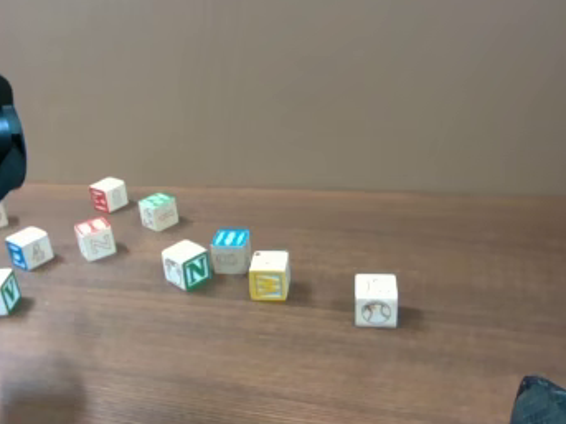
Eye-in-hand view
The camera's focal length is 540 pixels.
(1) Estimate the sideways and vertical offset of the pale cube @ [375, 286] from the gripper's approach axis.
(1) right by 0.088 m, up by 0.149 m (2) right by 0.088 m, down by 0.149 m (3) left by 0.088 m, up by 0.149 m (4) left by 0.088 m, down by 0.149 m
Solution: 2
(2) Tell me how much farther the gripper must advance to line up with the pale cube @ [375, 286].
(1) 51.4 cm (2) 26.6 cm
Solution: 2
